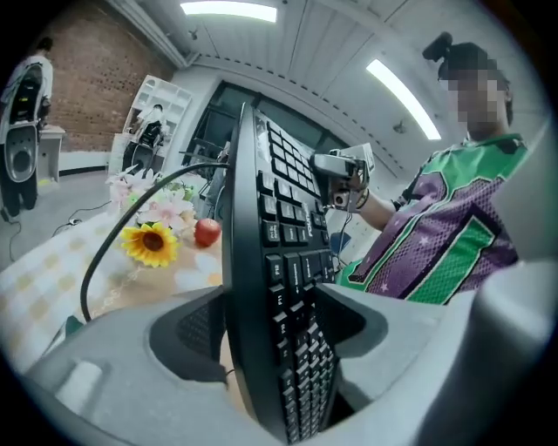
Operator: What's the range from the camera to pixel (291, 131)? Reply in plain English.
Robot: The distance from the camera to pixel (291, 131) is 101.5 inches.
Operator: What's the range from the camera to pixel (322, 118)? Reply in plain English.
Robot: The distance from the camera to pixel (322, 118) is 88.8 inches.
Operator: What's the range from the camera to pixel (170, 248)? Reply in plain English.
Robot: The distance from the camera to pixel (170, 248) is 7.5 inches.
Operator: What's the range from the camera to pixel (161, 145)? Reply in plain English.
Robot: The distance from the camera to pixel (161, 145) is 69.0 inches.
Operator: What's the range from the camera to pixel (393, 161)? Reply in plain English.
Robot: The distance from the camera to pixel (393, 161) is 95.9 inches.
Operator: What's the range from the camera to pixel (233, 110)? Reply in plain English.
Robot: The distance from the camera to pixel (233, 110) is 90.9 inches.
